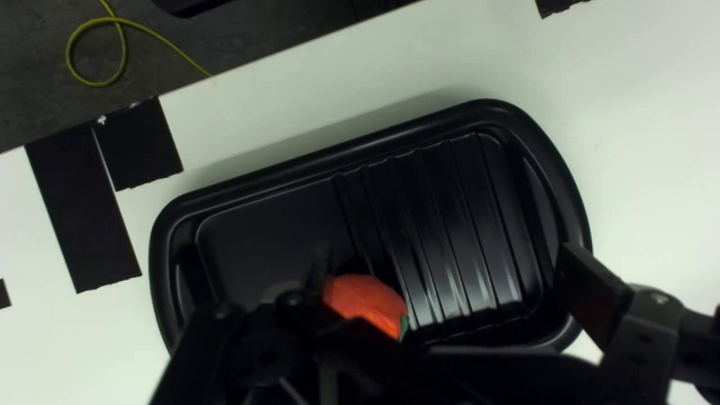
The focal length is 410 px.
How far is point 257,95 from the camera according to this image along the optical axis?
0.259m

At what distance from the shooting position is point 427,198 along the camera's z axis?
0.252 meters

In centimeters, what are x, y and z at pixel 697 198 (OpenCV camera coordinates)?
(20.2, -0.3, 24.8)

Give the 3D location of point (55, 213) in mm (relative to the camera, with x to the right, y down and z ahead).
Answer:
(-207, 6, 280)

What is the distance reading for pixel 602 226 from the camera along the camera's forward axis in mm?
254

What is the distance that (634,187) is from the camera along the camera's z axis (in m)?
0.250

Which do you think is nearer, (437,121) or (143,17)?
(437,121)

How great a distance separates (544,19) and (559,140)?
72 millimetres

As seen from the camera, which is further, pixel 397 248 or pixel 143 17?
pixel 143 17

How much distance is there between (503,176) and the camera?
0.245m

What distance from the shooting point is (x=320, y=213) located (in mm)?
260

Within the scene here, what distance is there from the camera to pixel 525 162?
233mm

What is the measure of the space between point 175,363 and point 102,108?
47.95 inches

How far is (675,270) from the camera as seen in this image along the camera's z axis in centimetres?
25.4

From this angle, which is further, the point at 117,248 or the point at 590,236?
the point at 117,248

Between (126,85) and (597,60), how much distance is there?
1.138m

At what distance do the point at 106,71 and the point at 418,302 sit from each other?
1.145m

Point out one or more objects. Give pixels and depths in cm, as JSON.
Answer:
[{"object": "plushie", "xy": [365, 302], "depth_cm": 23.0}]
